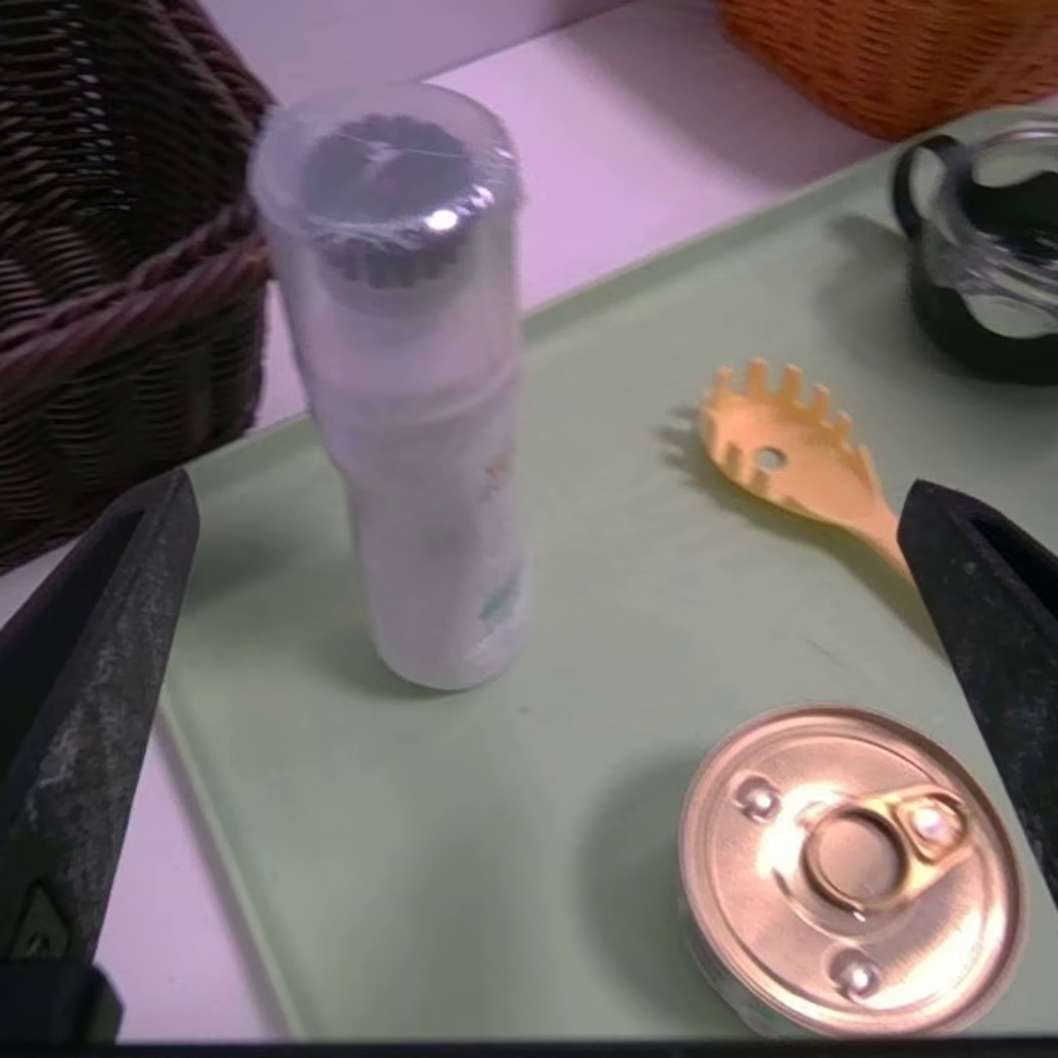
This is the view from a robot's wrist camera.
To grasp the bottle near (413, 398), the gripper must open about 38 mm.
